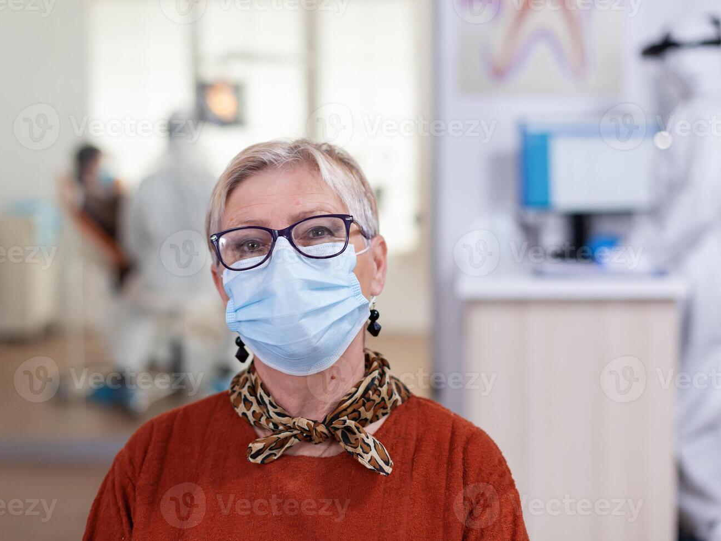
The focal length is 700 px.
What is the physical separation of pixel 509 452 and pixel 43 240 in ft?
6.88

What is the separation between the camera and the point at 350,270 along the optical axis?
1033 mm

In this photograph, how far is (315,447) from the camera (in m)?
1.02

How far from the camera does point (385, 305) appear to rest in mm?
2929

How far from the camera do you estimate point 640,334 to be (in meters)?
2.08

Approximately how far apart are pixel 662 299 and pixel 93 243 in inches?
88.0

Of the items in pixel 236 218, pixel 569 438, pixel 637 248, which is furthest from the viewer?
pixel 637 248

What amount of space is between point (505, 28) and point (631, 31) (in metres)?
0.48

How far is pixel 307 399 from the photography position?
1022 millimetres

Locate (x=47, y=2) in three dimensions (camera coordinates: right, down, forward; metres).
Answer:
(-1.30, -1.11, 2.91)

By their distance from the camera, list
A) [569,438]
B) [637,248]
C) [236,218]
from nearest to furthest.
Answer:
[236,218], [569,438], [637,248]

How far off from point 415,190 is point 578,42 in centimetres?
84

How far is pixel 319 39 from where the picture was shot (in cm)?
290

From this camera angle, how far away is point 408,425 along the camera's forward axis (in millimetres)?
1040

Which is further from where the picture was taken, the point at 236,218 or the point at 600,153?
the point at 600,153

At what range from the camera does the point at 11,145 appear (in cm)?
296

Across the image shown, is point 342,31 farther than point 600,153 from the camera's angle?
Yes

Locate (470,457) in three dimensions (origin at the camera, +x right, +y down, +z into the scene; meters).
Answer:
(0.16, 0.27, 1.00)

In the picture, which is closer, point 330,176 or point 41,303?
point 330,176

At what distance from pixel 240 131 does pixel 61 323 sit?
3.68 feet

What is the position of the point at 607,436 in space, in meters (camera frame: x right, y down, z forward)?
(0.74, 0.50, 2.07)

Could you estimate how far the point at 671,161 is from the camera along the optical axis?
239 cm

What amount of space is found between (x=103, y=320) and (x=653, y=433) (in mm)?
2213
